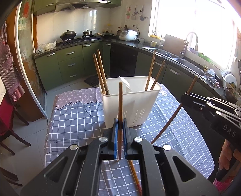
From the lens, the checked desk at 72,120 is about 303 millimeters away.
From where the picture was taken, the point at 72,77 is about 1573 millimeters away.
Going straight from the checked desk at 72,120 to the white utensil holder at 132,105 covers 230 millimeters.
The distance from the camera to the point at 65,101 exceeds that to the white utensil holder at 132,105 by 153 millimeters.
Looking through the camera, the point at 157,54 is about 824 millimeters away.
